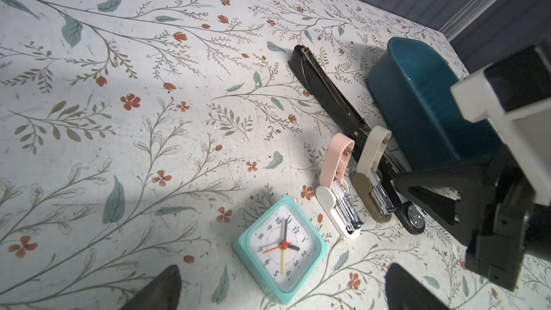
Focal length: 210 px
fingers to the mint alarm clock forward along the gripper's axis	6.3 centimeters
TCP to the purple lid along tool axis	no purple lid in this image
